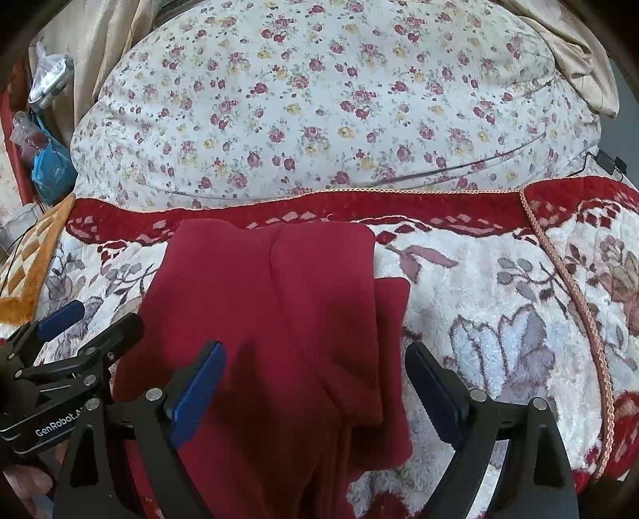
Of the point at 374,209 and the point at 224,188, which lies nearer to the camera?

the point at 374,209

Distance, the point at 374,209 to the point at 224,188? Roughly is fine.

28cm

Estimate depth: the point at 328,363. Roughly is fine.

13cm

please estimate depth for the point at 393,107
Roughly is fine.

34cm

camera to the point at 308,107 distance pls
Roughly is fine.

36cm

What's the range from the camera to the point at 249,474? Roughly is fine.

9cm

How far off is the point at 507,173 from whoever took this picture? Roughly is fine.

33cm

